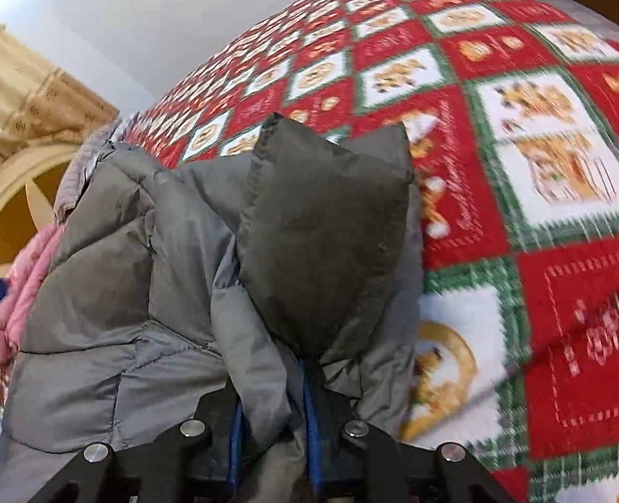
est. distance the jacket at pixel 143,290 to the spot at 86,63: 2367 millimeters
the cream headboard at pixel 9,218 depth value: 1092 millimeters
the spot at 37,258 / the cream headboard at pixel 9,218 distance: 660 millimeters
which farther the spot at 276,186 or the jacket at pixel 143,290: the jacket at pixel 143,290
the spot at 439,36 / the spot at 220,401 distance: 357 millimeters
